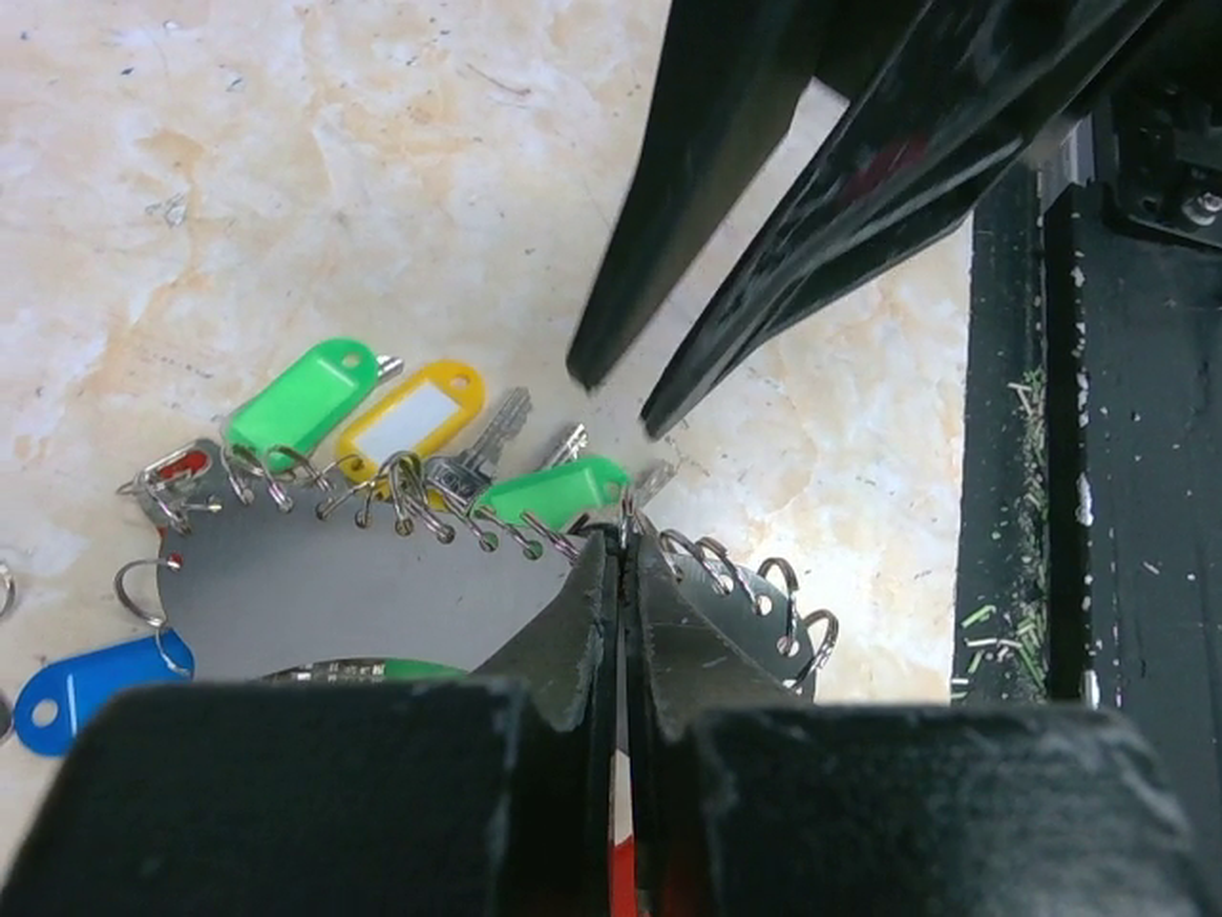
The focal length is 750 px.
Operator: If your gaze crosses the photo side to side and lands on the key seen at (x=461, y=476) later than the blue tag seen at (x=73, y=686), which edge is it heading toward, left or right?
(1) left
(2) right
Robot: 2
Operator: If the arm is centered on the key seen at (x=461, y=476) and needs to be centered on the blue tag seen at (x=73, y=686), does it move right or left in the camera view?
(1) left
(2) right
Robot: 1
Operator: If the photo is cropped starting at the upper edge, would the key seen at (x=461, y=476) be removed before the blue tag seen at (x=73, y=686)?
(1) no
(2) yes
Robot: 2
